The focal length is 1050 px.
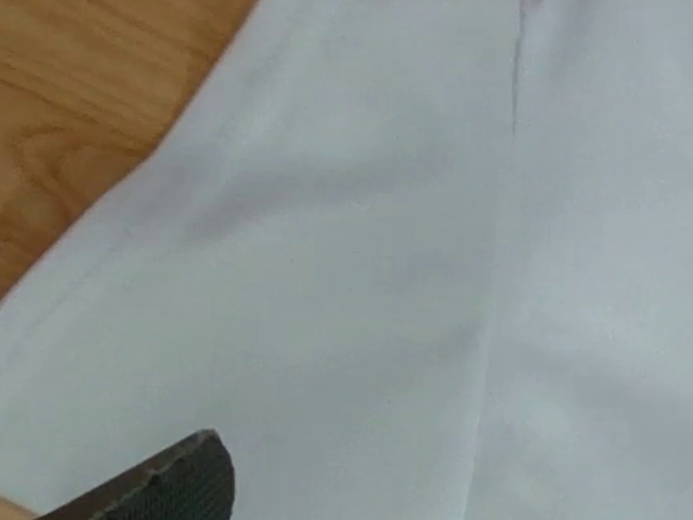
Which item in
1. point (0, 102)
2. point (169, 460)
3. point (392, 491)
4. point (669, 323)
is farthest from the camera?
point (669, 323)

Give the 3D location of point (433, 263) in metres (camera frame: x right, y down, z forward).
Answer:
(0.023, 0.001, 0.273)

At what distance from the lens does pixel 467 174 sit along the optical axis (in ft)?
0.89

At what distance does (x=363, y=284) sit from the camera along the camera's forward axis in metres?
0.27

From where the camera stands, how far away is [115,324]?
24.5 centimetres

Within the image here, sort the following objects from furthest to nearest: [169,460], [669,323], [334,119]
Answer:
[669,323] > [334,119] > [169,460]

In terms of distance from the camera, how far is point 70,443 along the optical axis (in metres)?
0.24

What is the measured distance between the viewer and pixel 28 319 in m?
0.24

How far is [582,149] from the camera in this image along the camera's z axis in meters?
0.28

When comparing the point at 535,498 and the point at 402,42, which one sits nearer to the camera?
the point at 402,42

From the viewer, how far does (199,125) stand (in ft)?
0.80

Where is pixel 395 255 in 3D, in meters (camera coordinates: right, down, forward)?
(0.013, -0.001, 0.269)

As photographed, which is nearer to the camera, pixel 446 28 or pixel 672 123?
pixel 446 28

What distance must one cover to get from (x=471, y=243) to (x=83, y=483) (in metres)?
0.11

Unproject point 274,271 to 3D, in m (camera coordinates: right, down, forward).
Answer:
(-0.016, 0.003, 0.258)

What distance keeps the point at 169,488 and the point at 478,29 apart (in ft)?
0.56

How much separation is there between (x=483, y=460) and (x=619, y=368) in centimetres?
5.1

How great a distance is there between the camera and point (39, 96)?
23.3 centimetres

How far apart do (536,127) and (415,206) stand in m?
0.04

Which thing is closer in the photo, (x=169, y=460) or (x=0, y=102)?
(x=169, y=460)

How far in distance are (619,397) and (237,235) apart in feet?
0.42

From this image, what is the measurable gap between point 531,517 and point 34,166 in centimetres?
16.6

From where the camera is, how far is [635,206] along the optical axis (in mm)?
295
